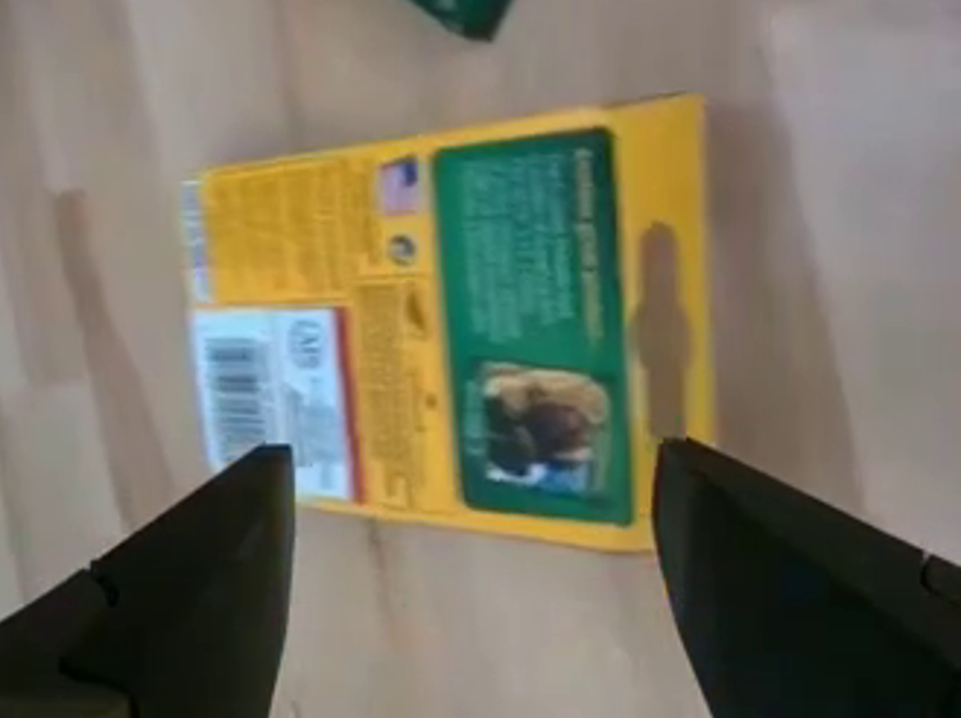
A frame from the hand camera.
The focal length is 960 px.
Q: Project the fingertip-to-flat yellow-and-green crayon box located at [451, 322] vector onto the approach axis: how long is it? A rough figure will do.
A: About 6 cm.
